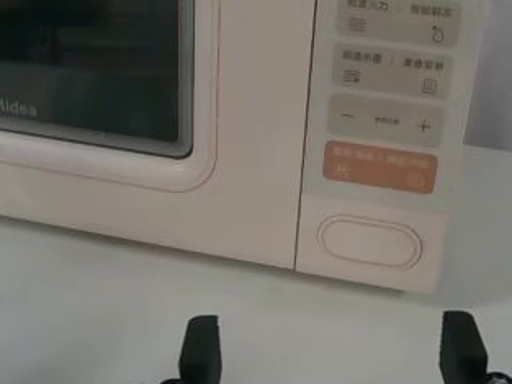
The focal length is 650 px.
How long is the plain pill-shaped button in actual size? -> 0.056 m
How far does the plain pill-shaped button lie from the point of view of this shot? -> 0.356 m
